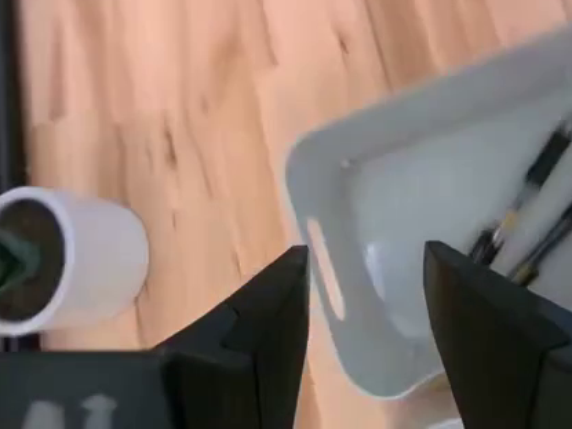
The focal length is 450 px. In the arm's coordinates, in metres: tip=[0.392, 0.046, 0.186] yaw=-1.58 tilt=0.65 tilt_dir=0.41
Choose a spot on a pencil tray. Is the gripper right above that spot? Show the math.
Pencil tray: at (405, 174)
Where the gripper would land: (428, 280)
Error right in the picture ≈ -0.010 m
Error up in the picture ≈ 0.069 m
Picture right, in the arm's axes = (cos(yaw), sin(yaw)) = (cos(-1.58), sin(-1.58)) = (-0.009, -1.000)
Picture up, in the arm's axes = (-sin(yaw), cos(yaw)) = (1.000, -0.009)
Move = error right * picture right + error up * picture up = -0.010 * (-0.009, -1.000) + 0.069 * (1.000, -0.009) = (0.069, 0.009) m
Goal = tip + move = (0.392, 0.046) + (0.069, 0.009) = (0.461, 0.055) m
Length of the move = sqrt(0.069^2 + 0.009^2) = 0.070 m
Lined up (within 0.02 m)? 0.070 >= 0.02, so no
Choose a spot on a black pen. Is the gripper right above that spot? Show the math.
Black pen: at (525, 272)
Where the gripper would land: (428, 280)
Error right in the picture ≈ 0.058 m
Error up in the picture ≈ 0.004 m
Picture right, in the arm's axes = (cos(yaw), sin(yaw)) = (cos(-1.58), sin(-1.58)) = (-0.009, -1.000)
Picture up, in the arm's axes = (-sin(yaw), cos(yaw)) = (1.000, -0.009)
Move = error right * picture right + error up * picture up = 0.058 * (-0.009, -1.000) + 0.004 * (1.000, -0.009) = (0.003, -0.058) m
Goal = tip + move = (0.392, 0.046) + (0.003, -0.058) = (0.395, -0.012) m
Length of the move = sqrt(0.003^2 + (-0.058)^2) = 0.058 m
Lined up (within 0.02 m)? 0.058 >= 0.02, so no
